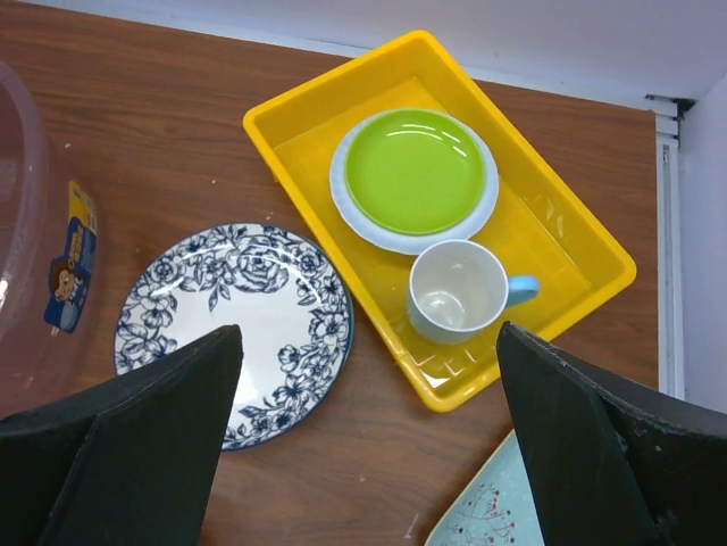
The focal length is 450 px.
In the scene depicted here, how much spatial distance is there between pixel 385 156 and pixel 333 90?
0.104m

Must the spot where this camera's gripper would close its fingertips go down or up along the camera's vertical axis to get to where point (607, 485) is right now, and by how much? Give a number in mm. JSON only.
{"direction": "down", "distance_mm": 19}

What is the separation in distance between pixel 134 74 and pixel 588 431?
2.202 ft

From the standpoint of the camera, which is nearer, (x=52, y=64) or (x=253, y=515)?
(x=253, y=515)

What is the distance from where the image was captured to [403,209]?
0.472m

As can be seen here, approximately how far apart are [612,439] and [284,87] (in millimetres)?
586

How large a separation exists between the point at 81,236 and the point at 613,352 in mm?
545

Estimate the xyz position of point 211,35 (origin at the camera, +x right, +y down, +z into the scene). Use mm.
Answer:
(-218, -330, 599)

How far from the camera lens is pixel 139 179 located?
0.523 m

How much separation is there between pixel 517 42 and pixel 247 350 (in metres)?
0.491

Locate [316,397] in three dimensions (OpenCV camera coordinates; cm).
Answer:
(-4.8, 10.1, 38.5)

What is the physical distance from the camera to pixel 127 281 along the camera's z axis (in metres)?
0.481

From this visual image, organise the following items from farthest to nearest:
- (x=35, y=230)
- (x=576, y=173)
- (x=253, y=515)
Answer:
1. (x=576, y=173)
2. (x=253, y=515)
3. (x=35, y=230)

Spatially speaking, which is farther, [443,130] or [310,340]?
[443,130]

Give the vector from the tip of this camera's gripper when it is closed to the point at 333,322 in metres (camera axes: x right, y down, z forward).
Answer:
(-0.035, 0.022, 0.271)

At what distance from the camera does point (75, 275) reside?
40.6 cm

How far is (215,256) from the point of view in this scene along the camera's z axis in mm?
452

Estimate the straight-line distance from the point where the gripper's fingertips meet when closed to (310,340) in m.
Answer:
0.279

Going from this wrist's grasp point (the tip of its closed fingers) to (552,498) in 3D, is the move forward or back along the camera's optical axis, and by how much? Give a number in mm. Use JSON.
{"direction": "back", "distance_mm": 45}

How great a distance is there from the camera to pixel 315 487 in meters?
0.418

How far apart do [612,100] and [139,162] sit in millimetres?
613

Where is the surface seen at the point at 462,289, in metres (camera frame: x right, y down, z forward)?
(0.091, 0.010, 0.452)

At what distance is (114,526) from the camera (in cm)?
7.7

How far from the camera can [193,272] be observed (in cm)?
44.6

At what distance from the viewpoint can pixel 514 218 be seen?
508 mm

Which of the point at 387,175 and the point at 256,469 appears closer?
the point at 256,469

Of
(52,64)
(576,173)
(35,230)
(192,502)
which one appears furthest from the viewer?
(52,64)
